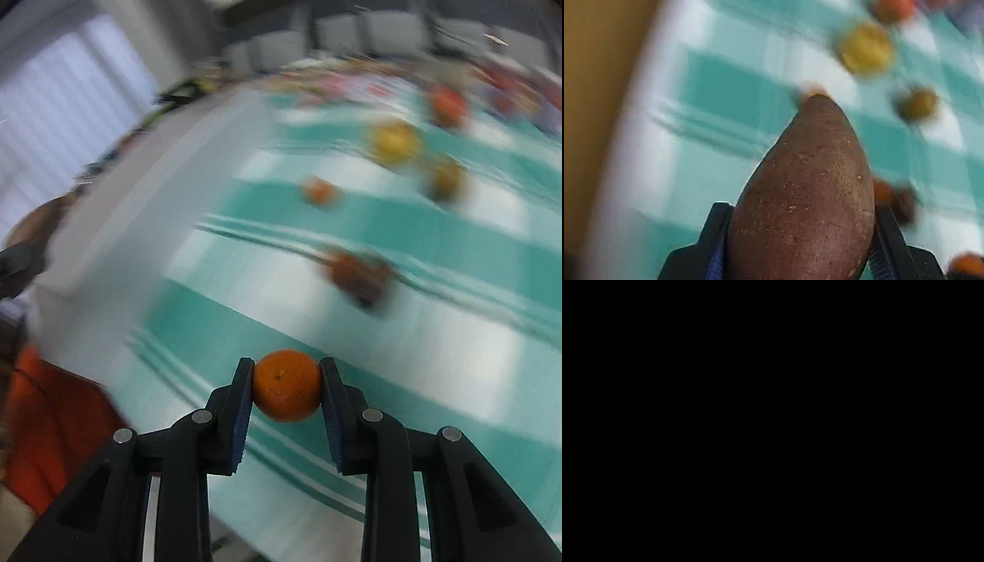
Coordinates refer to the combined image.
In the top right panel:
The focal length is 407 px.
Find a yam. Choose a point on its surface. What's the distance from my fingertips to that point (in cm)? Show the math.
Where the fingertips would meet: pixel (798, 216), depth ≈ 13.1 cm
Yam: pixel (801, 235), depth ≈ 9.5 cm
Ahead = object depth - fingertip depth = 9.5 - 13.1 = -3.6 cm
Right of the fingertips ≈ 0.1 cm
Down from the fingertips ≈ -0.5 cm
Distance = √(ahead² + right² + down²) = √((-3.6)² + 0.1² + (-0.5)²) = 3.6 cm
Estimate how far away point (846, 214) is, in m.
0.10
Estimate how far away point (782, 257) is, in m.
0.09
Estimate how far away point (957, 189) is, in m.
0.45
